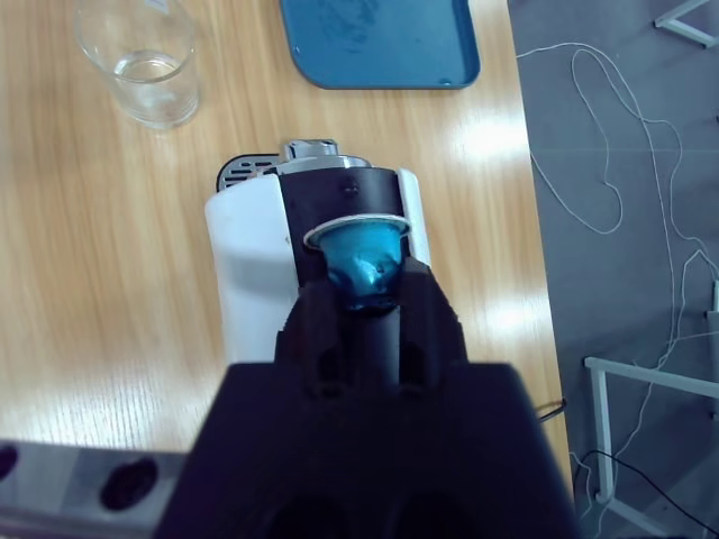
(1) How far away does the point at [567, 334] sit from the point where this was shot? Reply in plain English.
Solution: The distance from the camera to the point at [567, 334] is 1.593 meters.
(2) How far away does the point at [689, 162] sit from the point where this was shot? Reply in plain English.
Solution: The distance from the camera to the point at [689, 162] is 2.060 meters.
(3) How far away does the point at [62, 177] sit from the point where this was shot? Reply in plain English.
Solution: The distance from the camera to the point at [62, 177] is 0.261 meters.
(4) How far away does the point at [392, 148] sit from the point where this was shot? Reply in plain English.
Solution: The distance from the camera to the point at [392, 148] is 0.379 meters.
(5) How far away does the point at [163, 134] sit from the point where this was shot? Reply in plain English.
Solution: The distance from the camera to the point at [163, 134] is 0.290 meters.
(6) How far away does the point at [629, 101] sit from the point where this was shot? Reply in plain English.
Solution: The distance from the camera to the point at [629, 101] is 1.809 meters.
